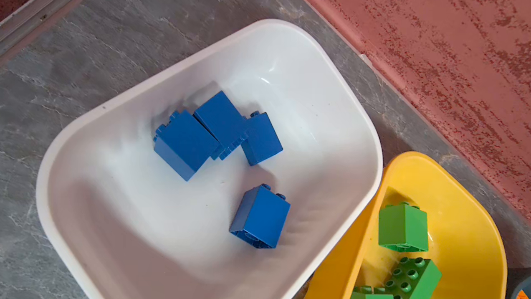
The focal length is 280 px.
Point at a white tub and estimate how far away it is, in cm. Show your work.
Location: (178, 274)
Edge pixels: (83, 290), (358, 102)
Size in the image = √((358 - 83)² + (290 - 102)²) = 333 px
Real size ≈ 24.6 cm
Distance = focal length · real size / size in the image = 280 · 24.6 / 333 = 20.7 cm
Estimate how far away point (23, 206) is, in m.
0.20
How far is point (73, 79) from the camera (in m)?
0.23
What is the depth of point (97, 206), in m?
0.21
